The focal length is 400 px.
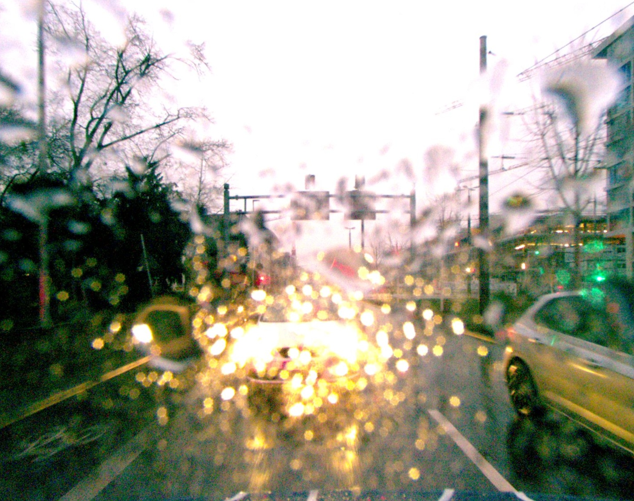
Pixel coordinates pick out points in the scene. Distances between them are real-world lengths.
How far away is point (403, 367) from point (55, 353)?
646 cm

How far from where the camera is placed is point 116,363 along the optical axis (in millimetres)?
8700

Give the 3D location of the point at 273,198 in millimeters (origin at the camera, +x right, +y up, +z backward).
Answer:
(-2494, 2994, -24051)

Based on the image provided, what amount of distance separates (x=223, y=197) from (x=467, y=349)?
14824mm

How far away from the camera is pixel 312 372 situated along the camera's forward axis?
568 cm

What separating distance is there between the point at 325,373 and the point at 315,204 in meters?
19.0

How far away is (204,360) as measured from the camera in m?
9.02

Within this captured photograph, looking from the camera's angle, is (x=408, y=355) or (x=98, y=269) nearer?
(x=408, y=355)

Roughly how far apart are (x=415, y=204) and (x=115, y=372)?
783 inches

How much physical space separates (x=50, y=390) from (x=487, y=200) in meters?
13.5

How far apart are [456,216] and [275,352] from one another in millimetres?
15977

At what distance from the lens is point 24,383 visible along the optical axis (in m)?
6.18

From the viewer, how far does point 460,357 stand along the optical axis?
8792mm

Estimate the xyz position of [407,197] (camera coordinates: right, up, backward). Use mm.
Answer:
(5430, 3106, -24137)

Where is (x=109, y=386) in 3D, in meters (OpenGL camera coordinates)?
(-3.64, -2.39, -6.82)

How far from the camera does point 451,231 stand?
18736mm

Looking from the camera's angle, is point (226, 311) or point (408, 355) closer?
point (408, 355)

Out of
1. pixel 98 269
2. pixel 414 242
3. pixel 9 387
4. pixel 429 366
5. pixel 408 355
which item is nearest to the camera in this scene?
pixel 9 387

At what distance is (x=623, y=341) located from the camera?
4603 millimetres

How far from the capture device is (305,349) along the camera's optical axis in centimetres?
556

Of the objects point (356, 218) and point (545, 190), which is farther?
point (356, 218)

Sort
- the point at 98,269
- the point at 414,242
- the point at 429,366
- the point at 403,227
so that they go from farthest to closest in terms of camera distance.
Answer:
the point at 403,227 > the point at 414,242 > the point at 98,269 > the point at 429,366

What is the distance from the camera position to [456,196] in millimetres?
19057
